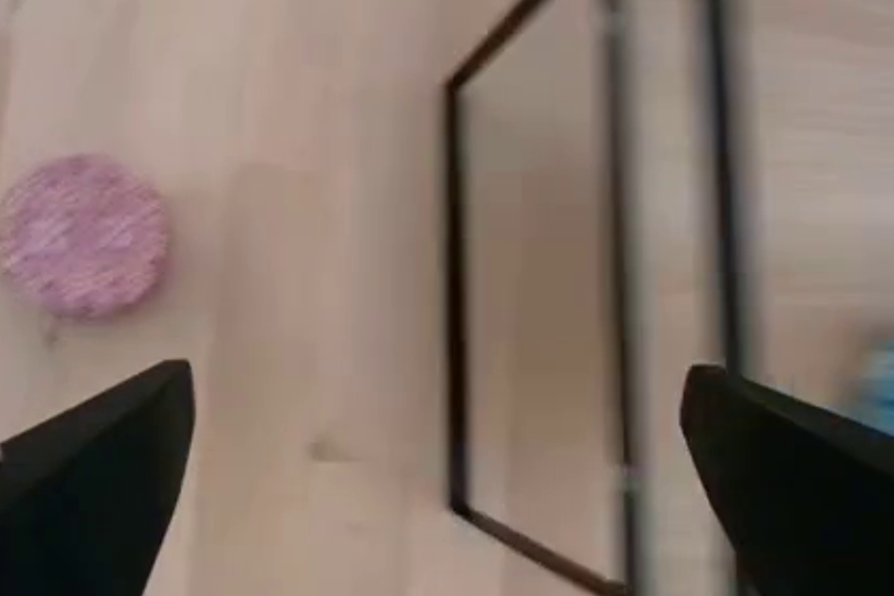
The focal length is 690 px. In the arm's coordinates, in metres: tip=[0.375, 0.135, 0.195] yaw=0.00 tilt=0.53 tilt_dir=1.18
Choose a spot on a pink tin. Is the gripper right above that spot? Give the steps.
Pink tin: at (86, 235)
Spot straight below the gripper: (308, 376)
Offset right in the picture ≈ -0.088 m
Offset up in the picture ≈ 0.052 m
Picture right, in the arm's axes = (cos(yaw), sin(yaw)) = (cos(0.00), sin(0.00)) = (1.000, 0.000)
Picture up, in the arm's axes = (-sin(yaw), cos(yaw)) = (0.000, 1.000)
Move = offset right × picture right + offset up × picture up = -0.088 × (1.000, 0.000) + 0.052 × (0.000, 1.000) = (-0.088, 0.052) m
Target = tip + move = (0.375, 0.135) + (-0.088, 0.052) = (0.287, 0.187) m
Length of the move = √((-0.088)² + 0.052²) = 0.102 m
Lined up (within 0.02 m)? 0.102 ≥ 0.02, so no
